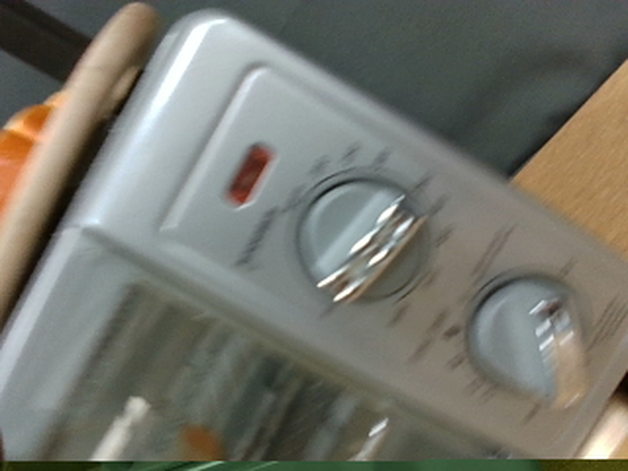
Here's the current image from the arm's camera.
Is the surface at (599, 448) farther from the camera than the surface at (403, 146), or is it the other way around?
the surface at (599, 448)
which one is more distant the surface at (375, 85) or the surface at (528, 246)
the surface at (375, 85)
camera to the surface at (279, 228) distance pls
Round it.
7 inches
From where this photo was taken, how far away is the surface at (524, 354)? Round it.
7 inches
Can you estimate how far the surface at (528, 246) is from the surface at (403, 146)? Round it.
2 inches
